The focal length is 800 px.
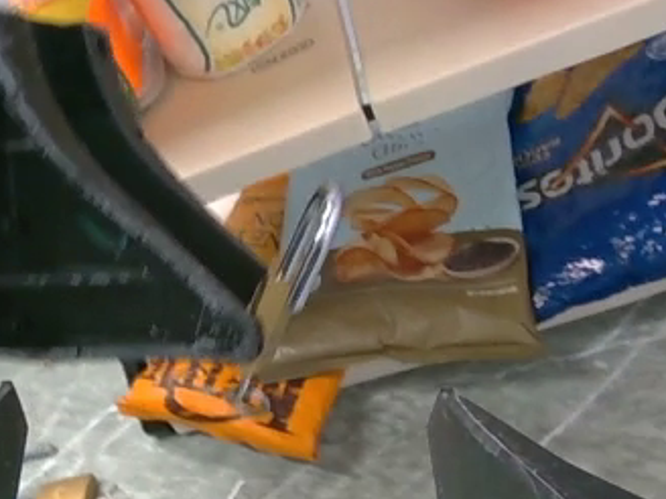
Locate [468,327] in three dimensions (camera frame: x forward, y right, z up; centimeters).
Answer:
(53.7, 8.8, -5.2)

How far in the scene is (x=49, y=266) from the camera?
0.230 meters

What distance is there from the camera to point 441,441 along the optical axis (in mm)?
142

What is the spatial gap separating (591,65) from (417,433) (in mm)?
308

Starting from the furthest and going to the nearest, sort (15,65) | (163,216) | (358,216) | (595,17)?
(358,216) → (595,17) → (163,216) → (15,65)

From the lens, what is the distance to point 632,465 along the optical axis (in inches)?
19.39

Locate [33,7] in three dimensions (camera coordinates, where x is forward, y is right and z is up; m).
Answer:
(0.475, -0.180, 0.146)

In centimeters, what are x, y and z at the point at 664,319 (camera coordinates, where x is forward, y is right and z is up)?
(55.4, 22.1, -4.8)

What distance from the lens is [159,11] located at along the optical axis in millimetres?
483

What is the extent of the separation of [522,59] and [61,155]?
273mm

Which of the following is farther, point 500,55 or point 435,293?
point 435,293

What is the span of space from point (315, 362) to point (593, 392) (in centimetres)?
18.5

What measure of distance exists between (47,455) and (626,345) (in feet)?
1.543

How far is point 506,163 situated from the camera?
23.64 inches

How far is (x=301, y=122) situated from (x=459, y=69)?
0.087 m

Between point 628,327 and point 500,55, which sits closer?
point 500,55

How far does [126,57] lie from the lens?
49.1 centimetres

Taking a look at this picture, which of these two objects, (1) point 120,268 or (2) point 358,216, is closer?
(1) point 120,268

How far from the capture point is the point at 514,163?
0.628m

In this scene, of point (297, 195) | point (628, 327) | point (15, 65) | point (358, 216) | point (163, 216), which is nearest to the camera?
point (15, 65)

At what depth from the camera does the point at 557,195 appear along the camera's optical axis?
1.914 feet

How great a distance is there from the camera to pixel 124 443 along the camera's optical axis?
64.1cm

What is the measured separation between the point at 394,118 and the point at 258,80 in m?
0.100
